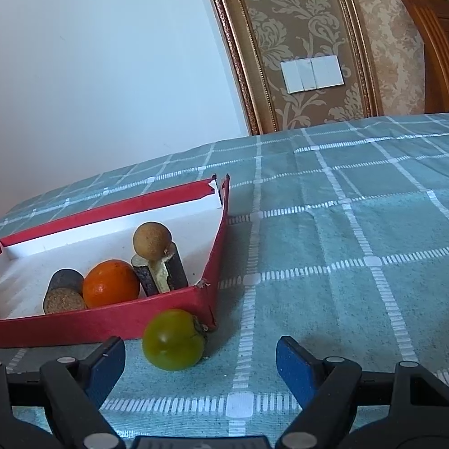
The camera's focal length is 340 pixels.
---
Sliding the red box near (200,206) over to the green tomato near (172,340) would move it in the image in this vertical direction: down.
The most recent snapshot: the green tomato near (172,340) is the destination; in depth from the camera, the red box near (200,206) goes closer
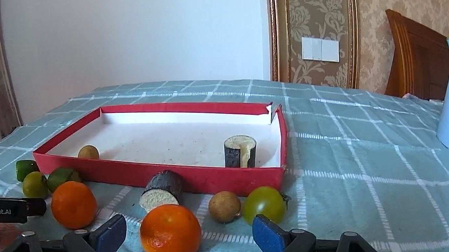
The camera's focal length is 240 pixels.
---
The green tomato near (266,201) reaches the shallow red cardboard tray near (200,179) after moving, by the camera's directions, 4.9 centimeters to the left, 1.4 centimeters up and 4.9 centimeters forward.
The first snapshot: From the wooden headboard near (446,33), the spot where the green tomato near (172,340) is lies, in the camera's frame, 78.7 centimeters to the left, 76.4 centimeters down and 48.9 centimeters back.
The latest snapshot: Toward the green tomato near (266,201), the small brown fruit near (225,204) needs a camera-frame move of 3.0 centimeters to the right, 0.4 centimeters up and 1.5 centimeters back.
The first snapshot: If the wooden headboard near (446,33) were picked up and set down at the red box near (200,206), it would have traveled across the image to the left.
